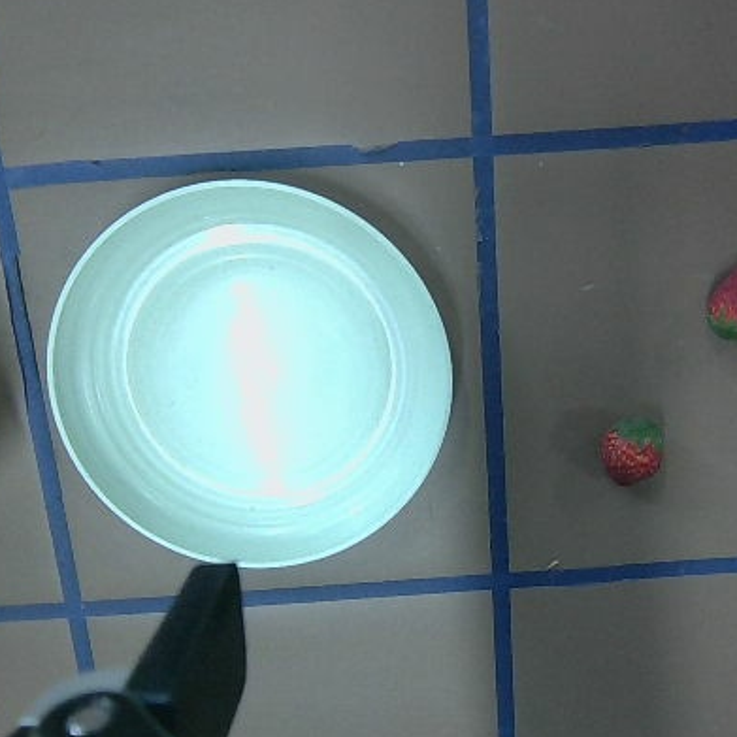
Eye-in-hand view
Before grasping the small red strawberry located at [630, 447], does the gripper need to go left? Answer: no
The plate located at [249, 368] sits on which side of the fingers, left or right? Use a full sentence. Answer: In the photo, the plate is found to the left of the gripper.
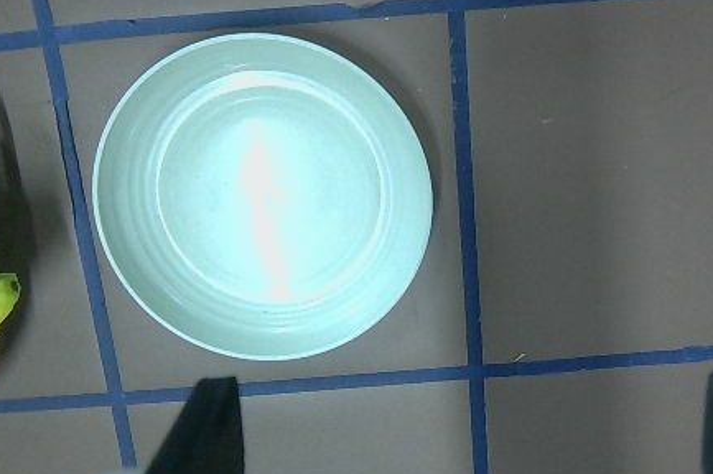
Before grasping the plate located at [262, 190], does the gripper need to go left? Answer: yes
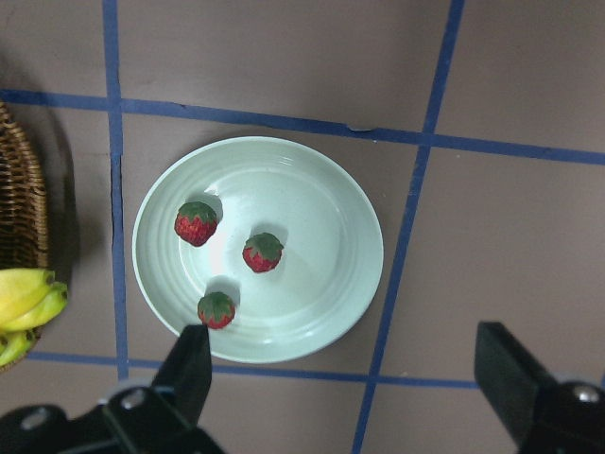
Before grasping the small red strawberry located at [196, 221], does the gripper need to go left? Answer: yes
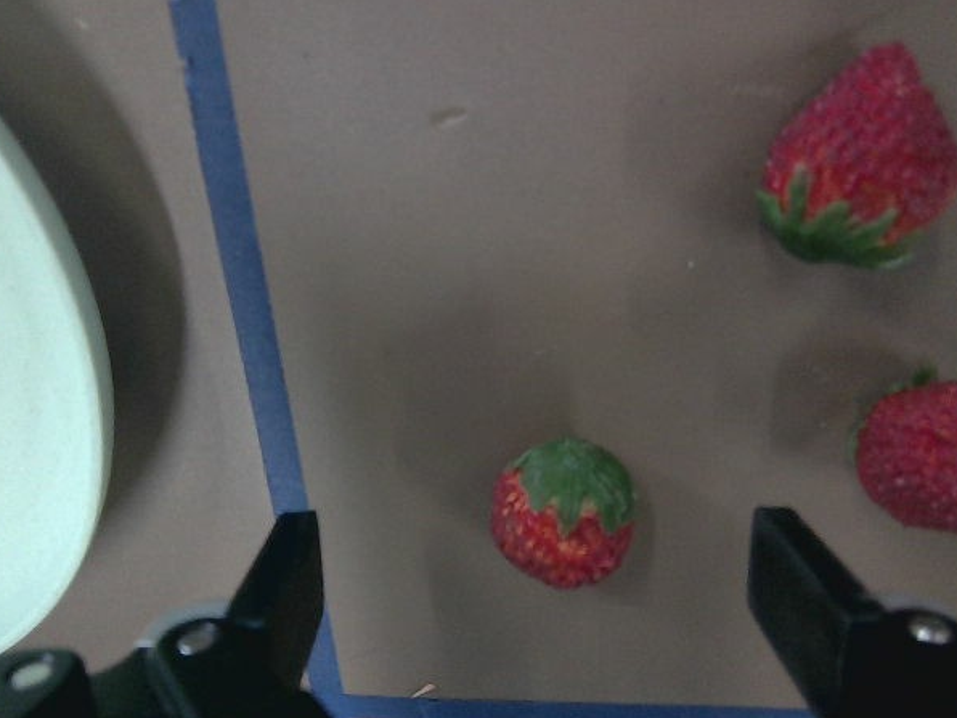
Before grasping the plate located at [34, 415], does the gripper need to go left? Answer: yes
